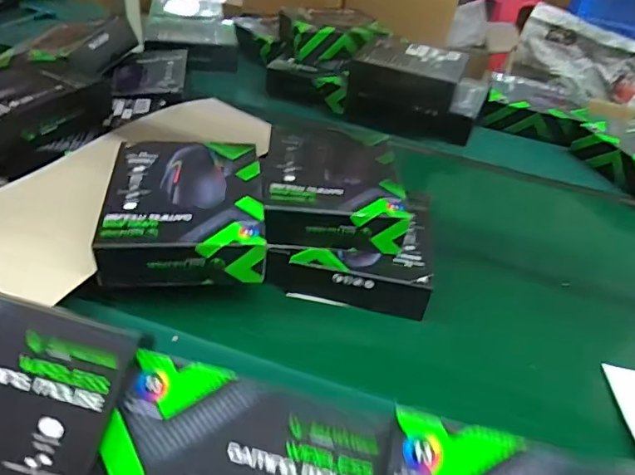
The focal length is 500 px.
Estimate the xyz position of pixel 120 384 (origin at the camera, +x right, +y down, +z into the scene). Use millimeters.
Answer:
(-112, 84, 285)

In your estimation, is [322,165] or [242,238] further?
[322,165]

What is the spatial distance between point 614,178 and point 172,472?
83.2 cm

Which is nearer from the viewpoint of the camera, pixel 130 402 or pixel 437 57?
pixel 130 402

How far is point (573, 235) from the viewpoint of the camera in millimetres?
949

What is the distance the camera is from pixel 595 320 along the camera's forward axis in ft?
3.19

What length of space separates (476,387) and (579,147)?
1.725ft

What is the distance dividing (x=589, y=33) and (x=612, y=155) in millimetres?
808

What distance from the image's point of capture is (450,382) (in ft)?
3.51

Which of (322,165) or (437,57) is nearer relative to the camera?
(322,165)

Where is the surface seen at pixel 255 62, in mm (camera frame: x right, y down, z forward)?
(-121, -341, 976)

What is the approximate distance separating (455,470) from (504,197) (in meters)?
0.85

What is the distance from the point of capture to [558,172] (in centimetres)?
90.5

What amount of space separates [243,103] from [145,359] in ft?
2.48

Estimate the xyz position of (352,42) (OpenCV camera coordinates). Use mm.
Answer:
(67, -369, 949)

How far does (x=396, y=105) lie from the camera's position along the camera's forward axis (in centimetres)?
87.3

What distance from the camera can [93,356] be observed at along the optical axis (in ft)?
0.92

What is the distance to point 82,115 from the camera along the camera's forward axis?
2.187 ft

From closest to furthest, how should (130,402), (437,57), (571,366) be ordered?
(130,402) → (437,57) → (571,366)

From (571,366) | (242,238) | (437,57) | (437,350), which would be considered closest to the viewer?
(242,238)

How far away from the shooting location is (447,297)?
3.636 ft

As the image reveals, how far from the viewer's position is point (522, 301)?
1031 millimetres

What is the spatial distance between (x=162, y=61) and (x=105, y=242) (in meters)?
0.51
